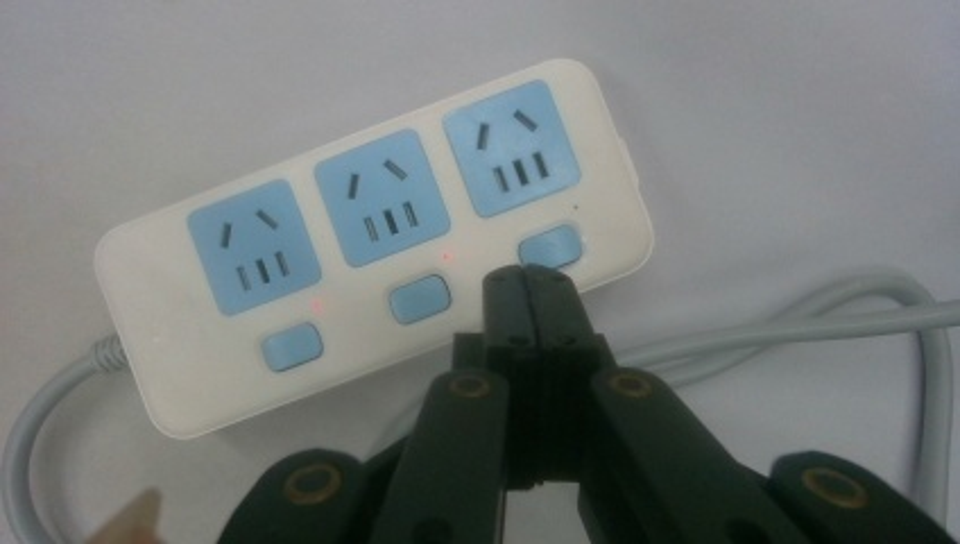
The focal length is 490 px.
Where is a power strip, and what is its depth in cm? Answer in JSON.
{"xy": [288, 282], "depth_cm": 14.9}
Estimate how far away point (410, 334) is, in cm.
14.9
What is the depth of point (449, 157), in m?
0.148
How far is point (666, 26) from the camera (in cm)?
17.6
